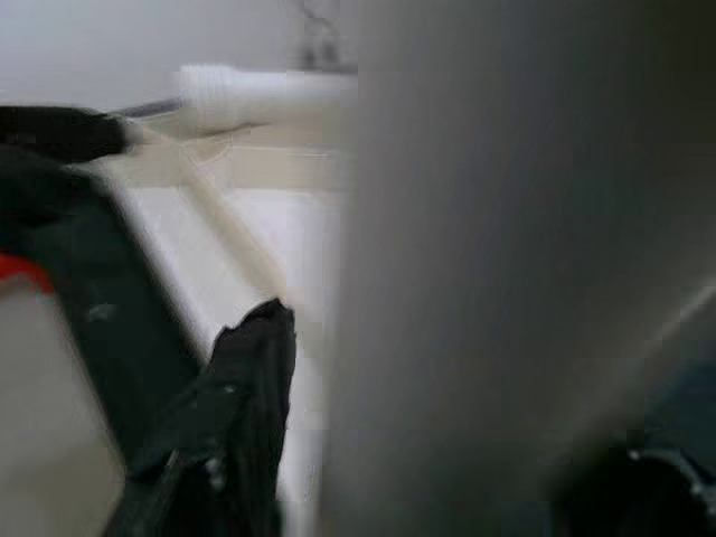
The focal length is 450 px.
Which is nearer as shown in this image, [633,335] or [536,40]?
[536,40]

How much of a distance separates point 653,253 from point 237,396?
68mm

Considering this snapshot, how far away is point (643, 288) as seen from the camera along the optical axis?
7.3cm

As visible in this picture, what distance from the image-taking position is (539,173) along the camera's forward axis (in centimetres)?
6.2

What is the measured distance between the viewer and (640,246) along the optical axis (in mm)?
71

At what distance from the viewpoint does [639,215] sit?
0.229 feet

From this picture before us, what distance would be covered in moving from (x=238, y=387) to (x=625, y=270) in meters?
0.064

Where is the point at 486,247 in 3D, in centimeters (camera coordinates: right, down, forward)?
(2.3, -0.3, 8.2)

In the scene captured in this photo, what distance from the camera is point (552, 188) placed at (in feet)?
0.240

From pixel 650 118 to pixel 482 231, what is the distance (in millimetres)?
37

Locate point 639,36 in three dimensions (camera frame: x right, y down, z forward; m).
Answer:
(0.028, -0.023, 0.045)

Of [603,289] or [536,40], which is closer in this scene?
[536,40]

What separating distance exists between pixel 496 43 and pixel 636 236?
4.5 centimetres

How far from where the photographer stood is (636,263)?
73mm

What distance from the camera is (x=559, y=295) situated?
0.080 meters

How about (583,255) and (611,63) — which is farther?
(583,255)

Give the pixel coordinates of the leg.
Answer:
[481, 281]

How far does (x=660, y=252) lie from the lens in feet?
0.232
